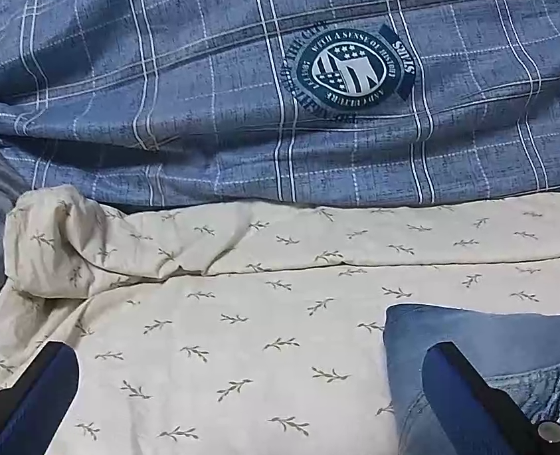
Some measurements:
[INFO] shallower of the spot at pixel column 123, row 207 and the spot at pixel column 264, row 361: the spot at pixel column 264, row 361
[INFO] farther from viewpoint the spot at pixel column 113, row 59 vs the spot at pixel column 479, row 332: the spot at pixel column 113, row 59
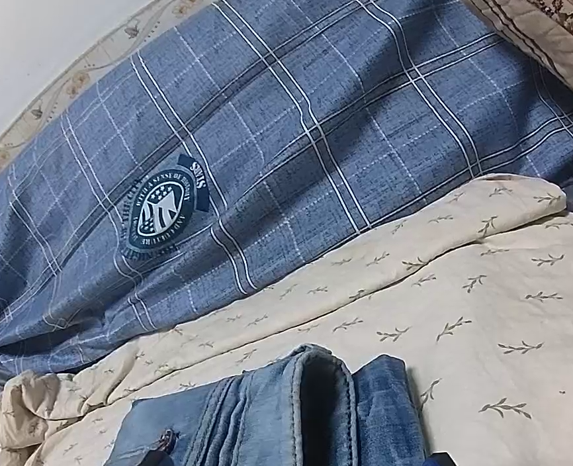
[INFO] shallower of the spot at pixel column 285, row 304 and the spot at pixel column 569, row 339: the spot at pixel column 569, row 339
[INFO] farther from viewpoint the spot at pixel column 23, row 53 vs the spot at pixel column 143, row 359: the spot at pixel column 23, row 53
